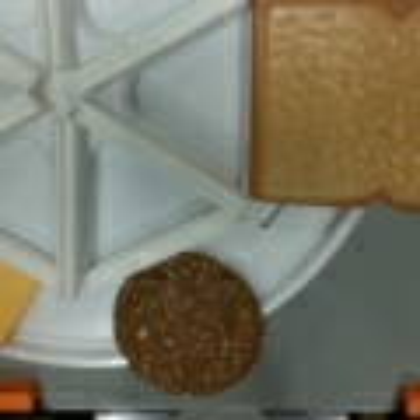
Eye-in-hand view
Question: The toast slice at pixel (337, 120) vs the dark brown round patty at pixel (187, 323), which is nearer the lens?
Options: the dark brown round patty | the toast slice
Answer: the toast slice

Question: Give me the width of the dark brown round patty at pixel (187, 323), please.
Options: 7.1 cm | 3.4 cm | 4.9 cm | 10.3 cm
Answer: 7.1 cm

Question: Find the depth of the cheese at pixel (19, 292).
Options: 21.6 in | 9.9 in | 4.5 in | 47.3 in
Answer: 9.9 in

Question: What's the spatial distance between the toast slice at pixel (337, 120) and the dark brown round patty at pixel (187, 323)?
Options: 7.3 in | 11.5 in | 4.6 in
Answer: 4.6 in

